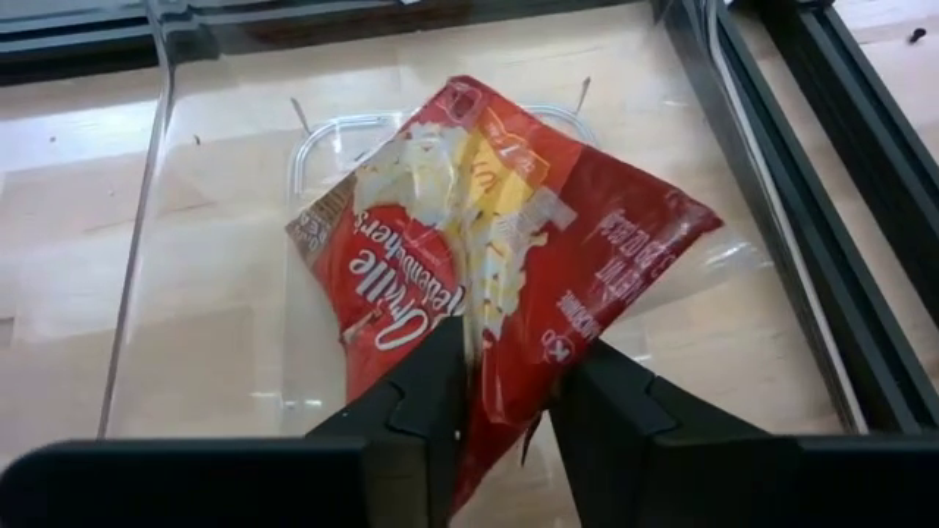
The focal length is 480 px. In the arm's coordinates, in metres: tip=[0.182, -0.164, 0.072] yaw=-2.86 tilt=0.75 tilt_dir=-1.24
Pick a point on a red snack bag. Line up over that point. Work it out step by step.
Red snack bag: pixel (499, 251)
Spot straight below the gripper: (513, 343)
Gap right in the image ≈ -0.003 m
Gap up in the image ≈ 0.013 m
Image right, in the arm's axes = (cos(yaw), sin(yaw)) = (cos(-2.86), sin(-2.86)) = (-0.961, -0.278)
Image up, in the arm's axes = (-sin(yaw), cos(yaw)) = (0.278, -0.961)
Move = gap right · image right + gap up · image up = -0.003 · (-0.961, -0.278) + 0.013 · (0.278, -0.961) = (0.006, -0.012) m
Goal = tip + move = (0.182, -0.164) + (0.006, -0.012) = (0.188, -0.176) m
Distance to move = √(0.006² + (-0.012)²) = 0.013 m
Lined up to begin with (within 0.02 m)? 0.013 < 0.02, so yes
